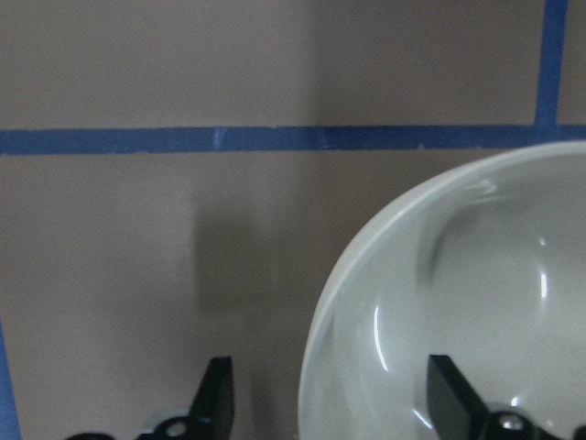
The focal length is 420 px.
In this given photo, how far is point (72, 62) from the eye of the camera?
0.533ft

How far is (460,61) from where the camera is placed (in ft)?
0.57

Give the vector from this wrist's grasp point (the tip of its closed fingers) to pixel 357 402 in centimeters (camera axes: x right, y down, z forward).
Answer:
(1.4, 2.0, 2.2)

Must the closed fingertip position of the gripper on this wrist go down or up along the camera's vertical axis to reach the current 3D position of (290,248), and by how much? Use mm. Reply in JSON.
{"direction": "up", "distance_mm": 46}

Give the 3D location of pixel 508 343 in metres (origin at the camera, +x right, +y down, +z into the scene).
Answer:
(0.094, 0.054, 0.187)

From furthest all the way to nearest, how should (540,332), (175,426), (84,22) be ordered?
1. (540,332)
2. (84,22)
3. (175,426)

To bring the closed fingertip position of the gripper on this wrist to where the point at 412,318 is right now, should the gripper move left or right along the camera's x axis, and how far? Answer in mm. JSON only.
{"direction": "right", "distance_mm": 38}

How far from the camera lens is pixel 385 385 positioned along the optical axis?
186 mm

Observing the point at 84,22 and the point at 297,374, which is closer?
the point at 84,22

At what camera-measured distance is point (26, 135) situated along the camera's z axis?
16.6 cm

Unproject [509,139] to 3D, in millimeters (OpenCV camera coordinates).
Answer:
(92, -35, 182)

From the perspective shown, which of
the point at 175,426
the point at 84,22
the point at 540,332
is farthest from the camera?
the point at 540,332

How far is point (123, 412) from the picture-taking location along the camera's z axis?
0.633 feet

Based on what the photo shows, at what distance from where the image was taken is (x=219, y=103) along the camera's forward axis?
0.556 ft

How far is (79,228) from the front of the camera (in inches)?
6.89

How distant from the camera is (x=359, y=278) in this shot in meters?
0.18

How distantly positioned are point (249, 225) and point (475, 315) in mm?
106

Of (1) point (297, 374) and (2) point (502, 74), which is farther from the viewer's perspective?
(1) point (297, 374)

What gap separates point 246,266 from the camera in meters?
0.18

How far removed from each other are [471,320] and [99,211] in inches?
6.48

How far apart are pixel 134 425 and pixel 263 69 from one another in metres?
0.17

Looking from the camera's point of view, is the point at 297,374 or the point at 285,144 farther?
the point at 297,374

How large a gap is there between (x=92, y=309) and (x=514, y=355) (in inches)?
7.28

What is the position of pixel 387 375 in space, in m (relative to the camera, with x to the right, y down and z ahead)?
(0.040, 0.067, 0.186)

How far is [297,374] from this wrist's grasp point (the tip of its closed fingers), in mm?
40

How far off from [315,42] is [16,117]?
12.0 cm

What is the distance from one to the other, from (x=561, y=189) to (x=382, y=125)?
0.07m
